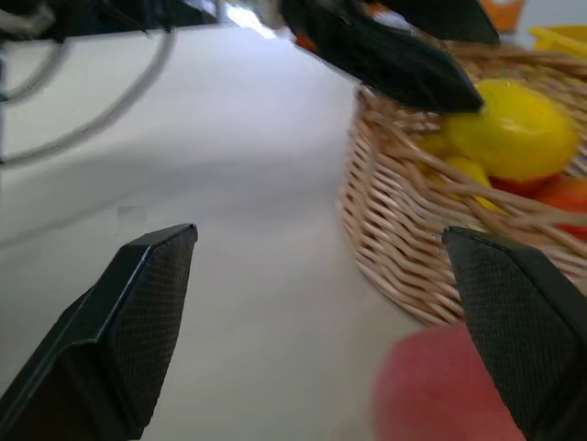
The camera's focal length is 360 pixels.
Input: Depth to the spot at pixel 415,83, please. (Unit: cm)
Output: 14.1 centimeters.
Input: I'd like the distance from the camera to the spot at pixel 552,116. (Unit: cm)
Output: 18.6 centimeters.
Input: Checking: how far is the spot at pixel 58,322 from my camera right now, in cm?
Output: 6.0 centimeters.
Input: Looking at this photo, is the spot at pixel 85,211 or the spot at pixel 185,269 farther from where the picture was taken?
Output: The spot at pixel 85,211.
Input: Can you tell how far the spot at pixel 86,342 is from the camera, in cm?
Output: 5.5 centimeters.
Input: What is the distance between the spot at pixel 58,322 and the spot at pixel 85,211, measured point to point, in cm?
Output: 23.8 centimeters.
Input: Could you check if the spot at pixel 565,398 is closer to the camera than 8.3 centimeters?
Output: Yes.
